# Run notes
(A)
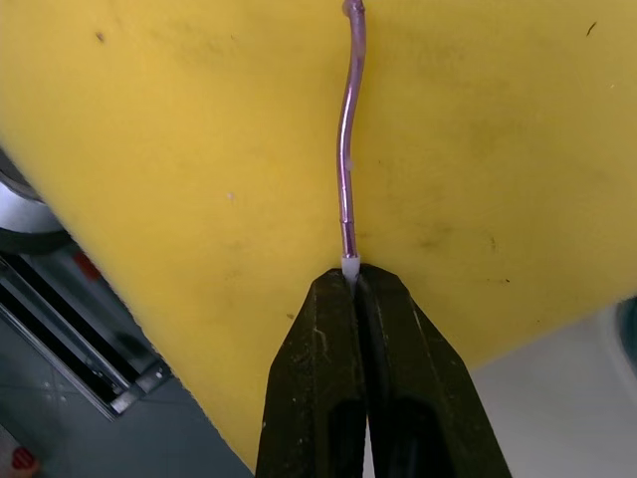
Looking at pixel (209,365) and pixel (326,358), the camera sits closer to pixel (326,358).
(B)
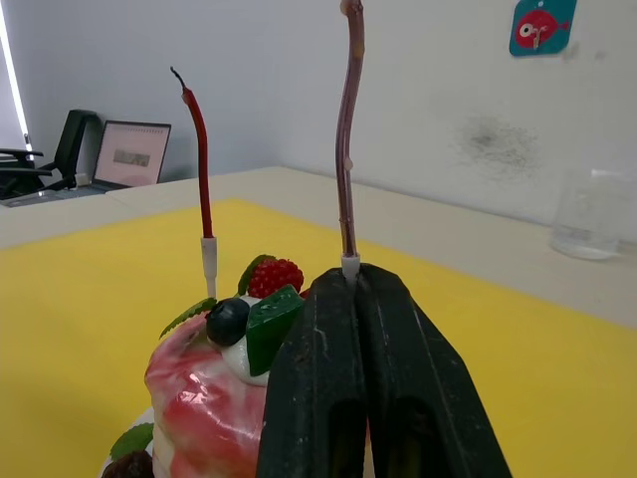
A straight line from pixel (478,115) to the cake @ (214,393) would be 64.2 cm long.
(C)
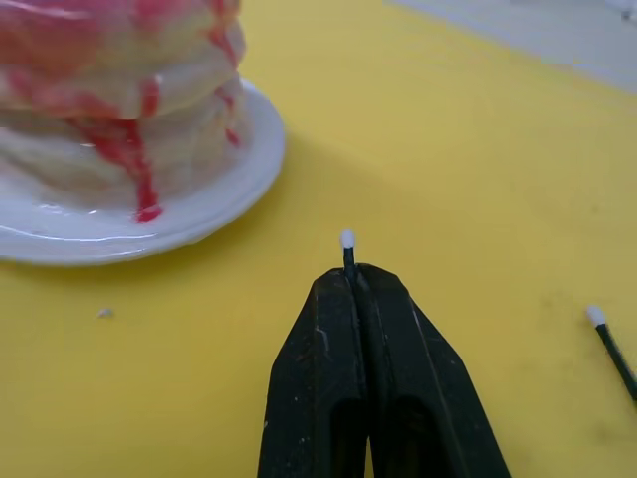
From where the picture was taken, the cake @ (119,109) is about 10.0 cm away.
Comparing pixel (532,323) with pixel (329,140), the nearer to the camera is pixel (532,323).
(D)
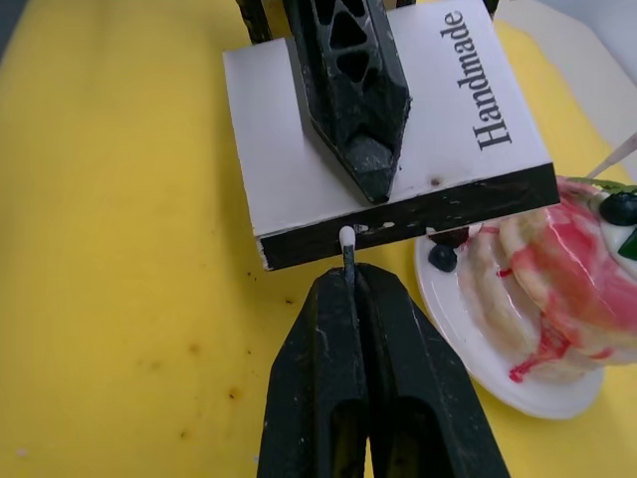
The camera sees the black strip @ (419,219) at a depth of 11.0 cm.
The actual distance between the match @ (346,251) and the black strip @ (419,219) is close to 2.3 cm.
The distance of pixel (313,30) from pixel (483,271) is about 12.9 cm.
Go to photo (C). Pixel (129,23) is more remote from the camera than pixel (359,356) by 2.6 cm.
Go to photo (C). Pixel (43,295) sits 11.2 cm from the camera.
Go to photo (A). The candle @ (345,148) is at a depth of 8.7 cm.
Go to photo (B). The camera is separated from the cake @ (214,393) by 11.6 cm.
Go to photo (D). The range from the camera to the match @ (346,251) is 10.7 cm.
